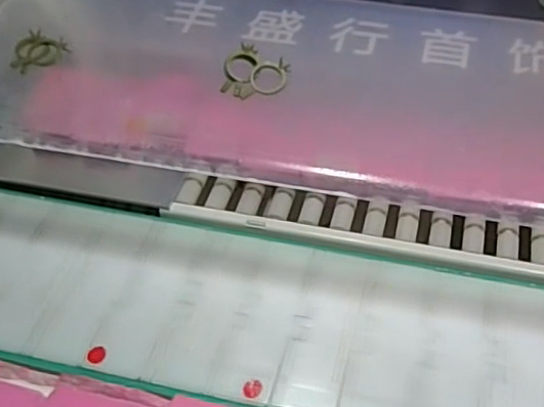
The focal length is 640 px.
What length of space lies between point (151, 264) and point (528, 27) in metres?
0.30

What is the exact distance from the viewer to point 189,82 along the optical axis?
400mm

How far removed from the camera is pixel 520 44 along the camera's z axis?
0.40 m

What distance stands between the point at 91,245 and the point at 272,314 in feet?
0.44

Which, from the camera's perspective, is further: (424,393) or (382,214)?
(382,214)

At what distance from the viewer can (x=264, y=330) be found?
390 millimetres

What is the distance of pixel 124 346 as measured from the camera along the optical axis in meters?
0.39

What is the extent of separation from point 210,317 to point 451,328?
0.15 meters

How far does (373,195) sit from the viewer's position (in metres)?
0.34

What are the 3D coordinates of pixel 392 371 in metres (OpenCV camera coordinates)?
(0.071, 0.097, 0.362)

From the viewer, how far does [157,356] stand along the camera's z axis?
385 mm

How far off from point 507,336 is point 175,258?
21.6 cm

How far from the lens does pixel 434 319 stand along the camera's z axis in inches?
14.97

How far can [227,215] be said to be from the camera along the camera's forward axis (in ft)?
1.51

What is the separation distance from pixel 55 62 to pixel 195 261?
0.15 metres

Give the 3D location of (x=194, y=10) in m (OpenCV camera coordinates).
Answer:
(-0.052, -0.134, 0.448)

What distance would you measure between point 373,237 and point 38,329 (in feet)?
0.73

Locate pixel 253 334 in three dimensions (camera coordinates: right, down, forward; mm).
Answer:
(-10, 80, 389)

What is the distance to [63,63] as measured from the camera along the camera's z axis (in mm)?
420
